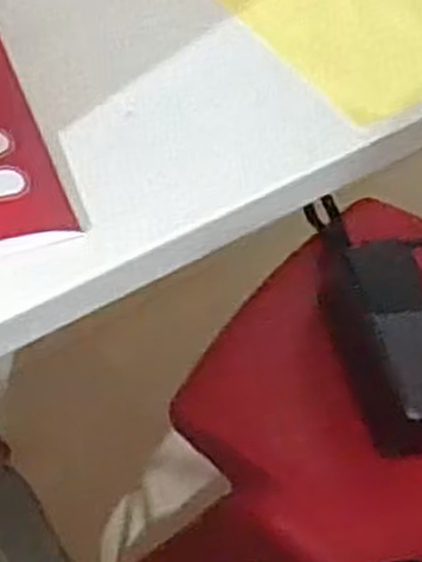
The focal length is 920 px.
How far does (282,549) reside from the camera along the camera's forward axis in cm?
53.9

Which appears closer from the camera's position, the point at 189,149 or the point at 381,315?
the point at 189,149

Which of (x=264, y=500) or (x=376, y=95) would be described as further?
(x=264, y=500)

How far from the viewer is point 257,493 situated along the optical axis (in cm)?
55.7

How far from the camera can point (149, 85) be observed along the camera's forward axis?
0.34 m

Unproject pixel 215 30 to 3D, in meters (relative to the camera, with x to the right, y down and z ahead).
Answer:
(0.002, -0.101, 0.368)

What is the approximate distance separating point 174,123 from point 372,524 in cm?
30.9

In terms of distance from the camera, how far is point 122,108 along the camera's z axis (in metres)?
0.33

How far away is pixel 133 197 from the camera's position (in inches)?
12.17

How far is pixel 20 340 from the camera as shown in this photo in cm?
28.4

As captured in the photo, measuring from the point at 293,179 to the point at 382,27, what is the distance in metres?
0.10

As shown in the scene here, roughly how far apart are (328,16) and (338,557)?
0.984 ft

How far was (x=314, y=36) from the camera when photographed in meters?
0.37

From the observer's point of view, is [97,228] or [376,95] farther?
[376,95]

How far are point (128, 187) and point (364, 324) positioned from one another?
1.015 ft

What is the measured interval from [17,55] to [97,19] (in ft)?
0.13

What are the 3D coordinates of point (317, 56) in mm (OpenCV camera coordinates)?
(42, -89, 366)

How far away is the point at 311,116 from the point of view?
34.3cm

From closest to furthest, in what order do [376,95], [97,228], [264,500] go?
[97,228] → [376,95] → [264,500]

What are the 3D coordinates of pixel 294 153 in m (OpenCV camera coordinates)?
(0.030, -0.046, 0.331)

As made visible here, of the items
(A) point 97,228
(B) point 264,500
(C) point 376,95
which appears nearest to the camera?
(A) point 97,228

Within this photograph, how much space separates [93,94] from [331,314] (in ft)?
1.04

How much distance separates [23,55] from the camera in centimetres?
34.7
